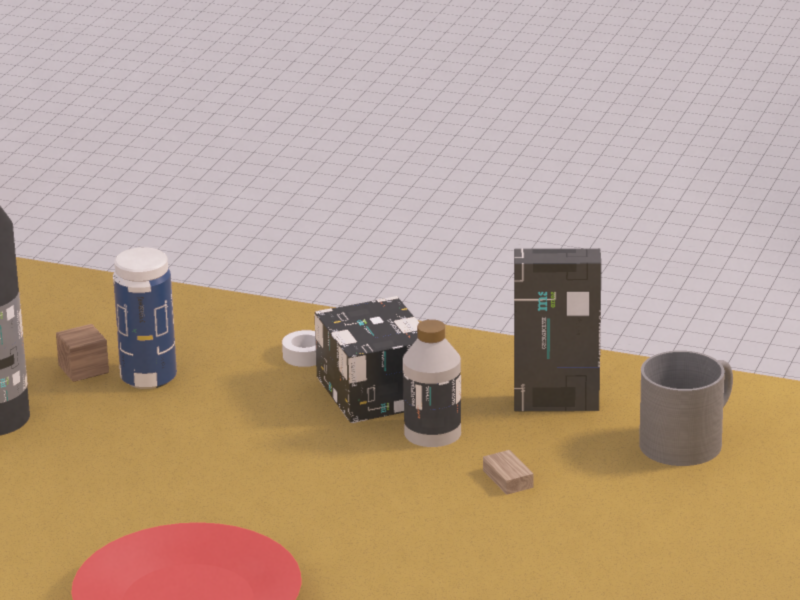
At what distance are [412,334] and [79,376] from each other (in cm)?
38.9

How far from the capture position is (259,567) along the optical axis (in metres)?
2.903

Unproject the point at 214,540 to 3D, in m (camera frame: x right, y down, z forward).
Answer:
(-0.188, 0.244, 2.941)

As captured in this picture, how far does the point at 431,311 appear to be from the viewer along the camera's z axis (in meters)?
5.009

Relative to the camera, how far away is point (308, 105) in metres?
5.805

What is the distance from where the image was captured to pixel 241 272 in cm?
515.4

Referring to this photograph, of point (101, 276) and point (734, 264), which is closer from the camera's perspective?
point (101, 276)

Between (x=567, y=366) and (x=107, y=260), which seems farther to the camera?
(x=107, y=260)

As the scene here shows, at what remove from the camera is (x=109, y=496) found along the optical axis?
3.051m

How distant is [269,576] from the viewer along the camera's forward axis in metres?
2.887

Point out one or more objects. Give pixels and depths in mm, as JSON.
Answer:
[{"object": "box", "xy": [557, 329], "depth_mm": 3145}, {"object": "bottle", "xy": [432, 388], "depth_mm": 3096}]

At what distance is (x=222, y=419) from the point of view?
3.191m

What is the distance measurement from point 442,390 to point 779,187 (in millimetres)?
2438

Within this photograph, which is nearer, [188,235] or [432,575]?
[432,575]

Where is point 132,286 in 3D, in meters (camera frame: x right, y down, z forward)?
(-0.294, -0.015, 3.190)

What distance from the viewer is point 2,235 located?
10.090 feet

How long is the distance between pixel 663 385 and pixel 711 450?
0.307ft

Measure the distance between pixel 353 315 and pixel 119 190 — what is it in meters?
2.306
